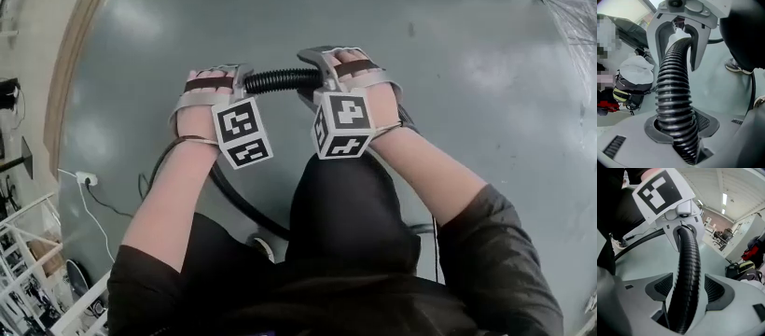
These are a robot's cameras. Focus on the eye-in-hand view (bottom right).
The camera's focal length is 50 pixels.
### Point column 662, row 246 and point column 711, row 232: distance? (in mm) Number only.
5714

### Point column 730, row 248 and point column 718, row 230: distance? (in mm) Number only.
4467

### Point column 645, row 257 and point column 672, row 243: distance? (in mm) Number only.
421

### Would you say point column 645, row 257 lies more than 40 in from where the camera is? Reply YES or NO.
NO

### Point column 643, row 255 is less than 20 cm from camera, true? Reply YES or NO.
NO

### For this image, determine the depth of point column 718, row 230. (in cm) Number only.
415.6

